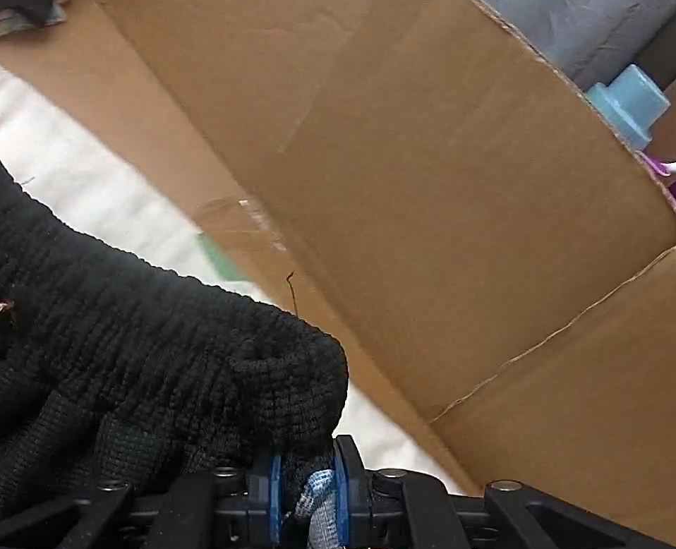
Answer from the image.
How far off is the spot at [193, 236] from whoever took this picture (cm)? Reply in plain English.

The depth of the spot at [193, 236] is 32.3 centimeters.

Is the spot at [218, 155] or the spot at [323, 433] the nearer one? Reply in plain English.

Of the spot at [218, 155] and the spot at [323, 433], the camera is closer to the spot at [323, 433].

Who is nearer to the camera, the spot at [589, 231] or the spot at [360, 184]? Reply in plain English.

From the camera's viewpoint, the closer of the spot at [589, 231] and the spot at [360, 184] is the spot at [589, 231].

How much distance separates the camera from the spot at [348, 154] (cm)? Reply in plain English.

Measured from the camera, the spot at [348, 154] is 33.0 centimeters away.

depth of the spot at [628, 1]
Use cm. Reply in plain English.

The z-distance from the camera to the spot at [628, 1] is 29.4 centimeters.

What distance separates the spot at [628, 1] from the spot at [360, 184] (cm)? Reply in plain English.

Going straight from the spot at [628, 1] to the spot at [360, 184] covers 23.9 centimeters.

